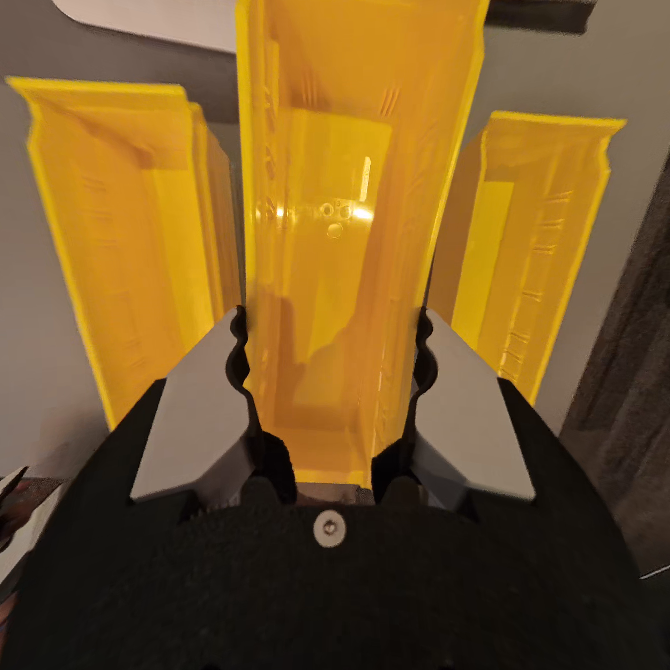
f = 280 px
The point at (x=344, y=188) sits 20.9 centimetres from the camera.
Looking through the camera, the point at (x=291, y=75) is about 17.0 centimetres away.
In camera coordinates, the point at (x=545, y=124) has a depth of 21.7 centimetres.
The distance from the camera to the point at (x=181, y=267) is 31.8 centimetres.
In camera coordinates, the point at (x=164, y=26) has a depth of 26.2 centimetres.
